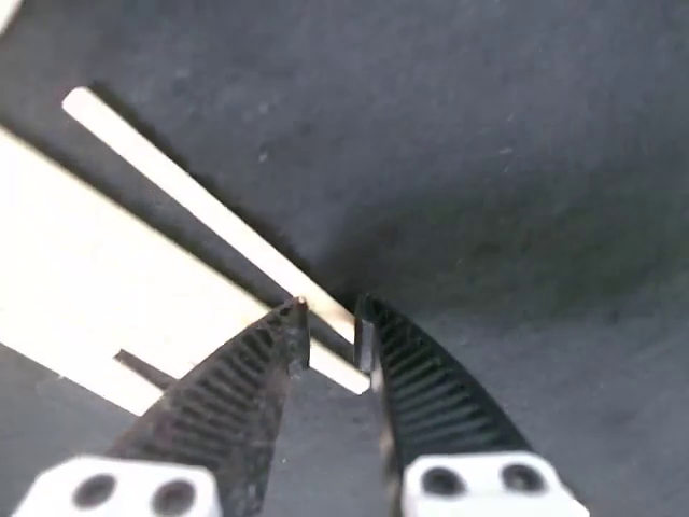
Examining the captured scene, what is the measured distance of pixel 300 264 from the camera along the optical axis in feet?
0.401

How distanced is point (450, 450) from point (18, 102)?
4.38 inches

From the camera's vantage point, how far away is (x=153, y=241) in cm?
12.1

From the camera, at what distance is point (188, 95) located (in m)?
0.102

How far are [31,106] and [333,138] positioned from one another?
0.065 m

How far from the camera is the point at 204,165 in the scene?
0.359ft

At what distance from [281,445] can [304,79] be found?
0.115 m

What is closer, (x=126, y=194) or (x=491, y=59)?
(x=491, y=59)

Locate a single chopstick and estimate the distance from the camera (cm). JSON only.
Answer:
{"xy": [195, 198], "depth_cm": 11.4}

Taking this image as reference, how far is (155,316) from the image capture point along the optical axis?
0.440 ft

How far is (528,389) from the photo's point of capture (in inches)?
5.45

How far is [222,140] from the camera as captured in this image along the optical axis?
0.106 meters

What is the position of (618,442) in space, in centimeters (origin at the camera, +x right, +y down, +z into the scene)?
(8.4, 5.7, 14.8)

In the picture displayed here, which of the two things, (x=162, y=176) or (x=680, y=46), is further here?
(x=162, y=176)

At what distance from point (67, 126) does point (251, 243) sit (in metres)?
0.047

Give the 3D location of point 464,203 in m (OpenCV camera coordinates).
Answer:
(0.028, -0.011, 0.110)

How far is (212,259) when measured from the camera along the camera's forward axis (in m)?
0.123
